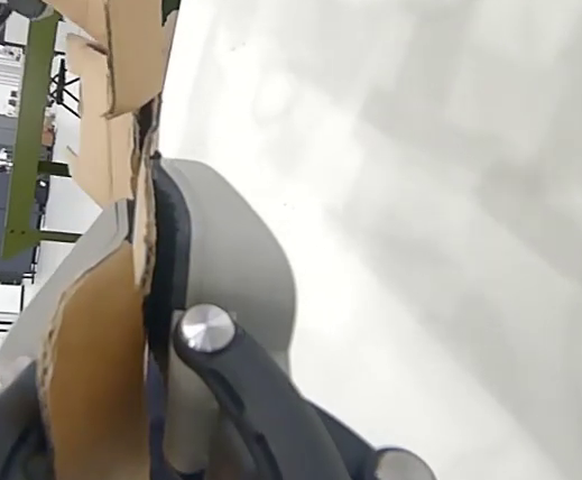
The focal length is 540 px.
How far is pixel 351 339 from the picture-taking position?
311mm

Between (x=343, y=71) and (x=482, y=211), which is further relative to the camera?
(x=343, y=71)

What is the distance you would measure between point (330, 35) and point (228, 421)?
295 mm

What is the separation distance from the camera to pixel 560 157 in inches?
7.99

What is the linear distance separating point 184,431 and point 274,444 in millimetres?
24

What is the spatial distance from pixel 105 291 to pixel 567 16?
0.189 meters

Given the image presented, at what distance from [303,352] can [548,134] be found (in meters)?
0.201

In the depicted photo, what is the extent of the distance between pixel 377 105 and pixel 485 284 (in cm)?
11.2

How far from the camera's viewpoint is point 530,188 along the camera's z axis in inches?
8.40

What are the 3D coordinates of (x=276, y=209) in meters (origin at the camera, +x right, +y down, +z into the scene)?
(-0.013, -0.024, 0.390)

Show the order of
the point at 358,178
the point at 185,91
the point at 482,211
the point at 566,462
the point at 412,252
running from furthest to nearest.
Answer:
the point at 185,91, the point at 358,178, the point at 412,252, the point at 482,211, the point at 566,462

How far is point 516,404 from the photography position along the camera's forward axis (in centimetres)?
21.8

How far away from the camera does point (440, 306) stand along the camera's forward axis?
0.252 m

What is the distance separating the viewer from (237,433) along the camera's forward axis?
0.080m

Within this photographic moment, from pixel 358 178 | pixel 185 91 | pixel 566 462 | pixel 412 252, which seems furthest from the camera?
pixel 185 91

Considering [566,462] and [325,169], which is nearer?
[566,462]

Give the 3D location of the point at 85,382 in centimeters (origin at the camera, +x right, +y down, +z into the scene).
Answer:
(-3.3, 2.3, 8.2)

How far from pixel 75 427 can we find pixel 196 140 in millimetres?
500

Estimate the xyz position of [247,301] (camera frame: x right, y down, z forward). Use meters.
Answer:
(-0.009, 0.011, 0.103)

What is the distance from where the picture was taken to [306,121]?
1.168 ft

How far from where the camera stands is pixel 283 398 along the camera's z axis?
80 mm

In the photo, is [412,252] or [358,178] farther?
[358,178]

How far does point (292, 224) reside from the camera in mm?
370
